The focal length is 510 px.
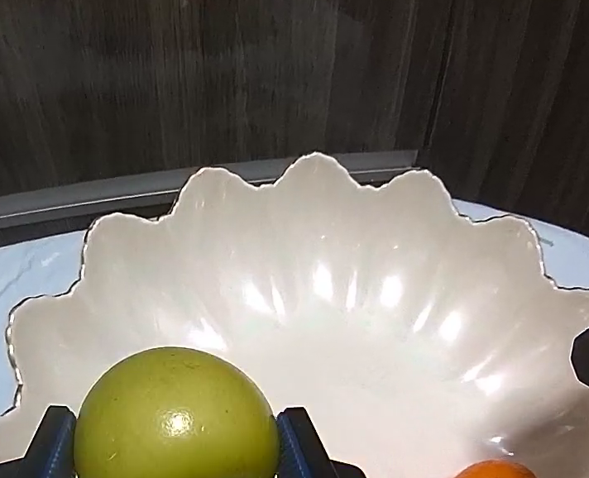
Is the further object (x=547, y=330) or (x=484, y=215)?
(x=484, y=215)

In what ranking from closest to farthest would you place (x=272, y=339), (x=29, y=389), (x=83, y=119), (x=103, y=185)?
(x=29, y=389) → (x=272, y=339) → (x=83, y=119) → (x=103, y=185)

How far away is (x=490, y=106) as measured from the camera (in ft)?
1.692

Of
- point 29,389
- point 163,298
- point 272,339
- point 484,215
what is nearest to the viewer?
point 29,389

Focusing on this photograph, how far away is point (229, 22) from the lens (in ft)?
1.253

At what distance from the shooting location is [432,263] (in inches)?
10.83

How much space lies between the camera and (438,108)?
499mm

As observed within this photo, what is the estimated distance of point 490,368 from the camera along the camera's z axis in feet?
0.832

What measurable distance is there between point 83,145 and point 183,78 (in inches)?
4.12

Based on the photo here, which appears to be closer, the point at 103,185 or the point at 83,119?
the point at 83,119

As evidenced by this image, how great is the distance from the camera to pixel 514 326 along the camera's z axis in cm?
25.3

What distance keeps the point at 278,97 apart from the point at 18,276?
0.269m

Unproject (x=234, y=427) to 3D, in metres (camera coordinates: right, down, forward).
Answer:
(-0.011, 0.037, 0.096)

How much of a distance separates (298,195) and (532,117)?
1.337ft

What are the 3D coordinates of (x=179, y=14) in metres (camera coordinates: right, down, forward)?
(-0.081, -0.177, 0.363)

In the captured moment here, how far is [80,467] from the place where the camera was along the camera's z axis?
9.1cm

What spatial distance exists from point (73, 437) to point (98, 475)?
0.042 ft

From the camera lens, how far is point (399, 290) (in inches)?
10.91

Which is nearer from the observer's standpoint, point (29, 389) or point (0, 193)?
point (29, 389)

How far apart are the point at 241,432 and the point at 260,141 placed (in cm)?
39.2

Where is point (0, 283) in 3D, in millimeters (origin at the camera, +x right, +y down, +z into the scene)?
(-178, 25, 272)

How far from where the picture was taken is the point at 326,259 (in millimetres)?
277

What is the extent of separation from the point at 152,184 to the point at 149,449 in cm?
38.7
